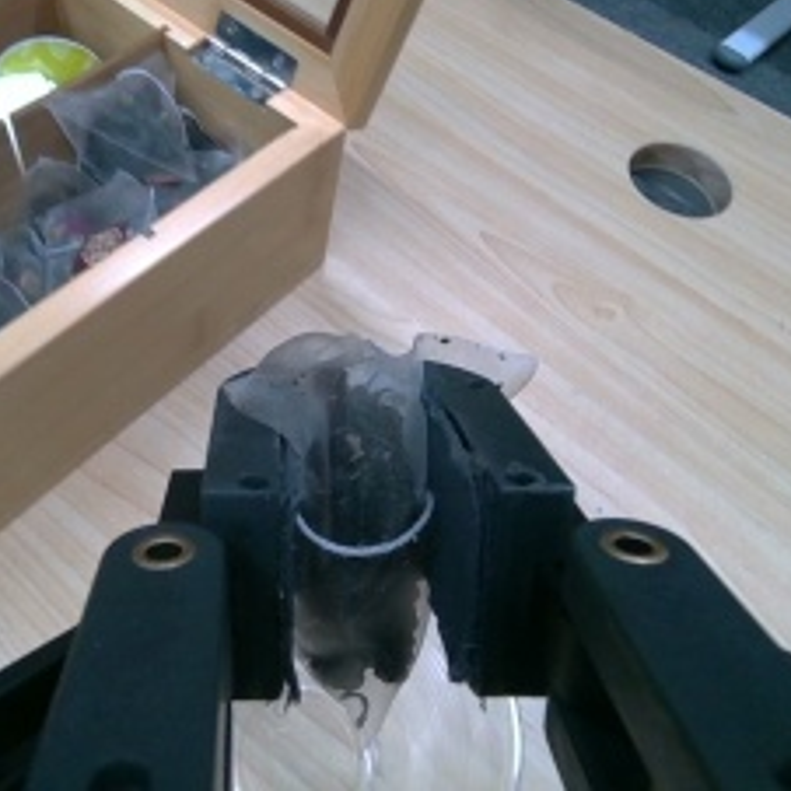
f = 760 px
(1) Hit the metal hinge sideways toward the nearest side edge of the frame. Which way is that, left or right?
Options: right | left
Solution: left
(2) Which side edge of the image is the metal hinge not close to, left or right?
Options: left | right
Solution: right
